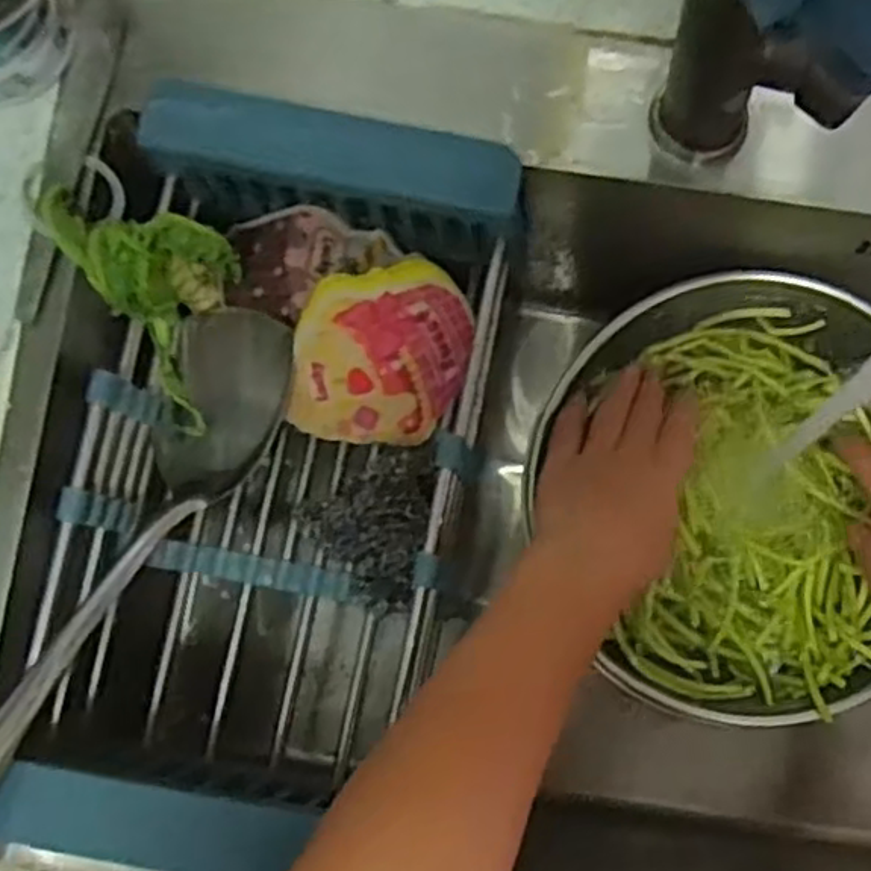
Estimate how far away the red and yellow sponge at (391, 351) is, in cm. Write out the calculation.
Edges: (408, 255), (407, 446)
True size ≈ 10.4 cm
Apparent size = √((408 - 407)² + (446 - 255)²) = 191 px
Focal length ≈ 930 px
Depth = focal length × true size / apparent size = 930 × 10.4 / 191 = 50.6 cm
